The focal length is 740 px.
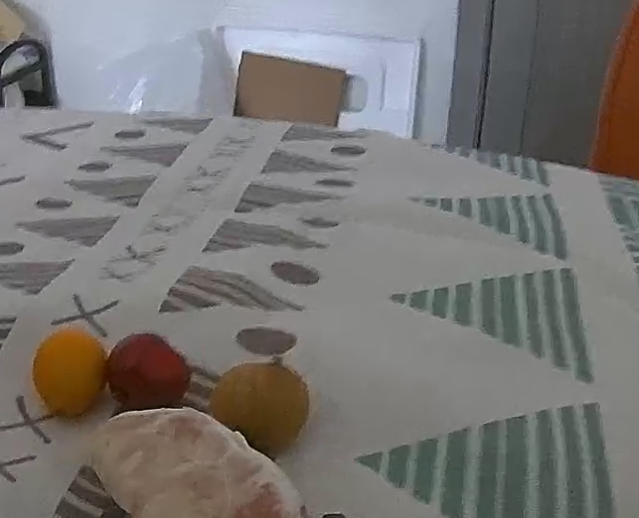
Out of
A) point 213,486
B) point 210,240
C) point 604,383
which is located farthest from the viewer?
point 210,240

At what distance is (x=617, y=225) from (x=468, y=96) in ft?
4.211

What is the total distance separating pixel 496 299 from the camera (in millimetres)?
272

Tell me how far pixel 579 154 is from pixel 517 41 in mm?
275

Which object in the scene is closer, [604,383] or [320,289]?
[604,383]

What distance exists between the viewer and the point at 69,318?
0.242 metres

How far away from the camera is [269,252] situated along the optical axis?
29.2cm

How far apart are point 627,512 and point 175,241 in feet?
0.649

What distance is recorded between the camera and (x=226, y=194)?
0.345 metres

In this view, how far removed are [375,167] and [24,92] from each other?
1.581 meters

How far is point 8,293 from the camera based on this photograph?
256 millimetres

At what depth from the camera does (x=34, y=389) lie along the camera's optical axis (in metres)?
0.218

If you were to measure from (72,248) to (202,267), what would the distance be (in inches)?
2.30

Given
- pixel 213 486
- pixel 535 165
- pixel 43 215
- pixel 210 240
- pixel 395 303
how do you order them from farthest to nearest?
pixel 535 165
pixel 43 215
pixel 210 240
pixel 395 303
pixel 213 486

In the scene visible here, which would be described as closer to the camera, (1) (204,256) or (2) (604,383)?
(2) (604,383)

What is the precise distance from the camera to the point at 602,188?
379 millimetres

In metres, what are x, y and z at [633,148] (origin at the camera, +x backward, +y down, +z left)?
(-0.537, -0.090, -0.244)

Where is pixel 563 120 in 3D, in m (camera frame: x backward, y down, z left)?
(-1.518, -0.303, -0.525)

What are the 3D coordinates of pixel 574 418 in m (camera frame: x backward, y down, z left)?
(-0.214, 0.046, -0.079)

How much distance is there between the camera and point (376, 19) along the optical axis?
1.552 metres

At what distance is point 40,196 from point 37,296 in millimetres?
103

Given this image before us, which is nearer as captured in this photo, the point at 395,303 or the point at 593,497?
the point at 593,497

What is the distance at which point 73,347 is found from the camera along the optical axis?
0.690ft
